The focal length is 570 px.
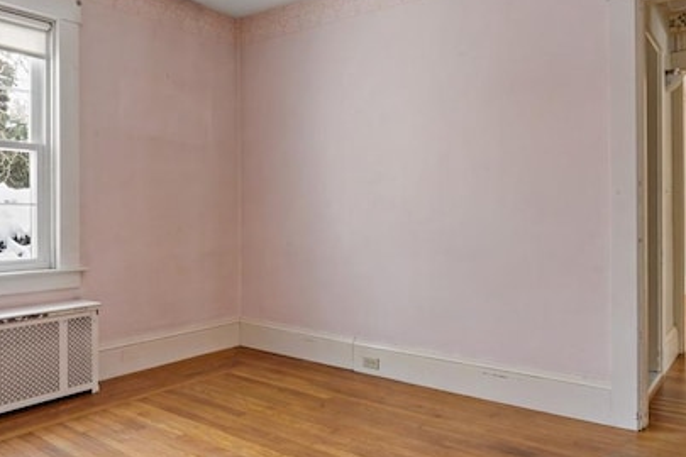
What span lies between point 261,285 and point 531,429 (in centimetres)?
258

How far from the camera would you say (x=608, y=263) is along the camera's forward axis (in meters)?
3.14

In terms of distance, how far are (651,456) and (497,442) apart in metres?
0.71

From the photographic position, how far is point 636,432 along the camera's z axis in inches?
118

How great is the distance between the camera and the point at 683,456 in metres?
2.70

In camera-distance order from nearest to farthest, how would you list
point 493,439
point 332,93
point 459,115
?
point 493,439
point 459,115
point 332,93

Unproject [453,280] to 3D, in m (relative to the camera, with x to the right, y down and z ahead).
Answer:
(0.73, 0.34, 3.75)

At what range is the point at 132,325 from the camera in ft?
13.8

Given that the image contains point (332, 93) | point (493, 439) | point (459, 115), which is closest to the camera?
point (493, 439)

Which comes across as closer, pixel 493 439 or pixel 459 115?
pixel 493 439

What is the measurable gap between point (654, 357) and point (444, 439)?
1.96m

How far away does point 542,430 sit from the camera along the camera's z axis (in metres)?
3.03

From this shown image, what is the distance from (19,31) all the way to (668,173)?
15.4ft

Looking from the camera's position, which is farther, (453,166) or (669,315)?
(669,315)

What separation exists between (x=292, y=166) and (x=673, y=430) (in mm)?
3152

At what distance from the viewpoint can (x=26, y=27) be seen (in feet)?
11.9

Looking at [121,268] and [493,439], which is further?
[121,268]

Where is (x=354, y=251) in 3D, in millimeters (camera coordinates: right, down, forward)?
(90, 173, 4281)

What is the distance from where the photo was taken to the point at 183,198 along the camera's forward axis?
4558mm

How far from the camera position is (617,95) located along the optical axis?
3072 mm

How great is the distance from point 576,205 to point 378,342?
169 cm

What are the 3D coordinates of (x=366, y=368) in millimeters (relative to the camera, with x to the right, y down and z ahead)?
(175, 1026, 4156)

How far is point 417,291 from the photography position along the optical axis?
392 cm
